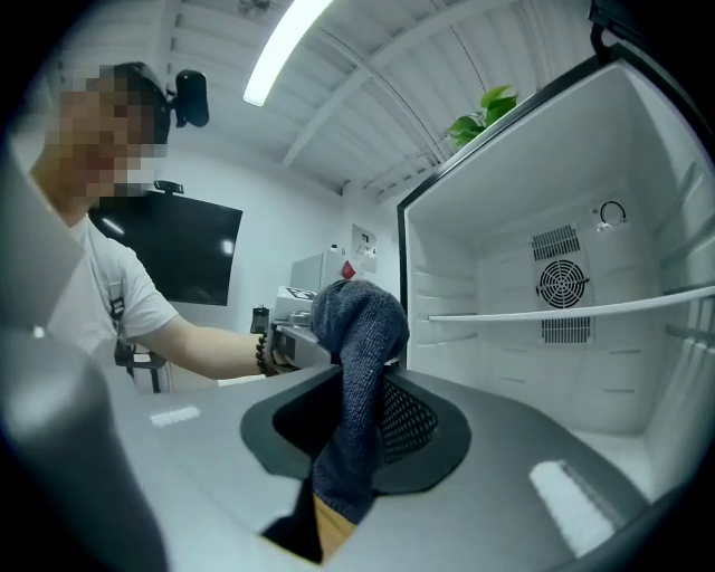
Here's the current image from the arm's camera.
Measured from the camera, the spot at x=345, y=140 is 1672 mm away.
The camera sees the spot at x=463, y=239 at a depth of 342 mm.
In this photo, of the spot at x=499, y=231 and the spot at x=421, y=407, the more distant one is the spot at x=499, y=231.
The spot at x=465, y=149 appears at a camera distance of 167 mm.
